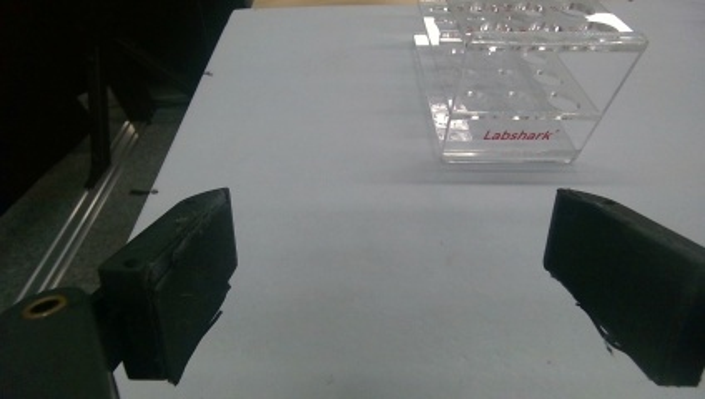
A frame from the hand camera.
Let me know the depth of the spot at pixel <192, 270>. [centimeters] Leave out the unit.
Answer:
7.3
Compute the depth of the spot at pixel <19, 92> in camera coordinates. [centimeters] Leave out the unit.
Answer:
88.6
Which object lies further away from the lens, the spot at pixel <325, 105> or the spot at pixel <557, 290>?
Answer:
spot at pixel <325, 105>
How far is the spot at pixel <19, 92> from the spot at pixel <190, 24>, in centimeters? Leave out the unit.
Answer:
50.4
